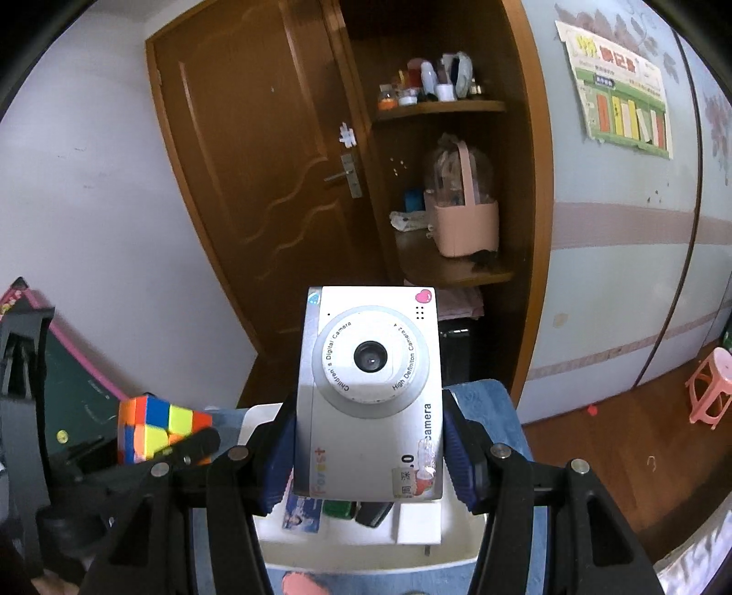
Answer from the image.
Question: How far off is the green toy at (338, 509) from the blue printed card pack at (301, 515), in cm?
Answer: Somewhere around 5.3 cm.

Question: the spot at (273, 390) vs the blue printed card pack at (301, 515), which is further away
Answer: The spot at (273, 390) sits farther back.

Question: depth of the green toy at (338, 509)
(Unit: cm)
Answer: The depth is 29.3 cm.

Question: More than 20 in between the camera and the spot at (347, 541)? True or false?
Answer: False

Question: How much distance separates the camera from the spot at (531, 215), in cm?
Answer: About 48.8 cm from the camera.

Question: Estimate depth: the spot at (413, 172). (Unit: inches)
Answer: The spot at (413, 172) sits about 38.3 in away.

